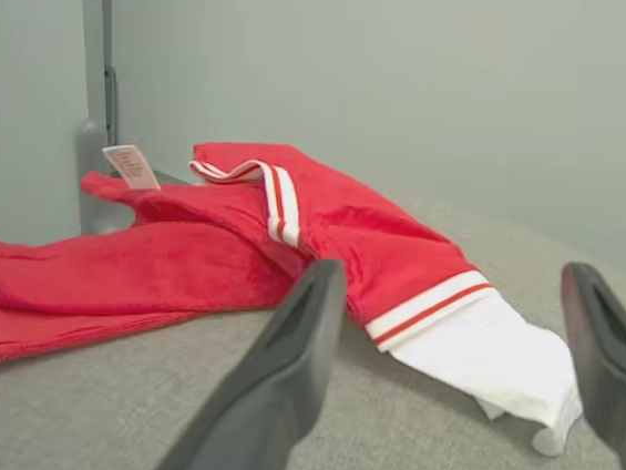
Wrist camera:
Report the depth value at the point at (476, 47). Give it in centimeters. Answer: Close to 70.3 cm.
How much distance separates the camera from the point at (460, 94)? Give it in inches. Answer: 29.1 in or so.
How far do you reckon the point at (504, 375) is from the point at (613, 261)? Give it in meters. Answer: Approximately 0.576 m.
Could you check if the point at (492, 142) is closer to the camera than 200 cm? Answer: yes
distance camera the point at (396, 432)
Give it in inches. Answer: It's roughly 9.9 in from the lens.
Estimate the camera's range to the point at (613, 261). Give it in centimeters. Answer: I'd say 71.6 cm.
